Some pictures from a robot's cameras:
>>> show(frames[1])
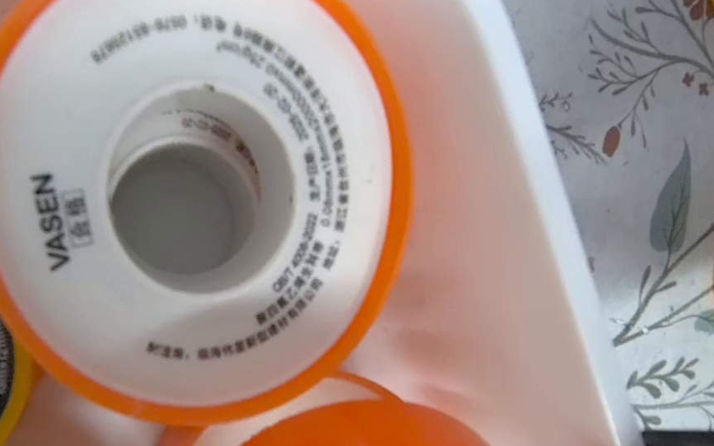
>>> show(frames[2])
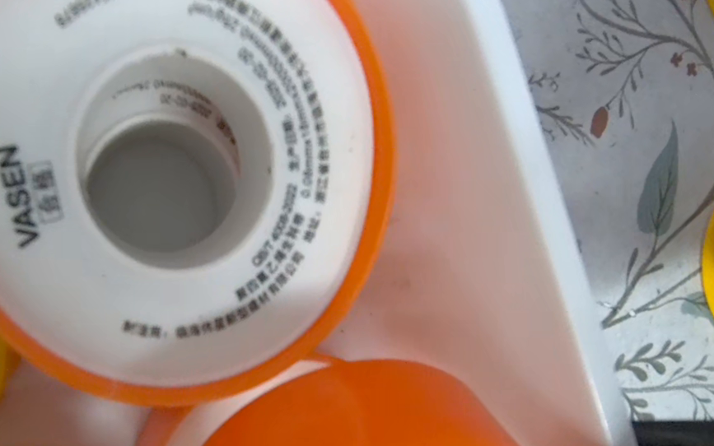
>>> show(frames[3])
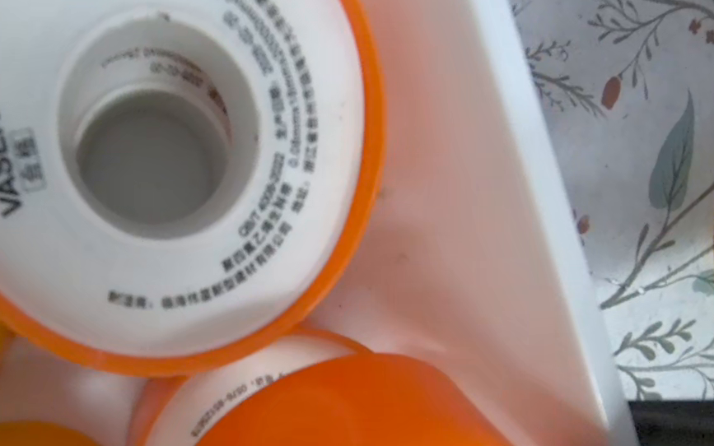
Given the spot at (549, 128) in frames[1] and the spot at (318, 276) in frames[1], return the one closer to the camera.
the spot at (318, 276) in frames[1]

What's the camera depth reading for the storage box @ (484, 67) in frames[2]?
9.2 centimetres

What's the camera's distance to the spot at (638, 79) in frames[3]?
18.1 centimetres

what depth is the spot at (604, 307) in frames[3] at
18.1 centimetres

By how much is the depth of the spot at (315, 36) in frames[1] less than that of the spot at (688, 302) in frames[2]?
10.4 centimetres

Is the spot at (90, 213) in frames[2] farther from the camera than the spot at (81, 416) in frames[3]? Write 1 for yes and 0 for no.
0

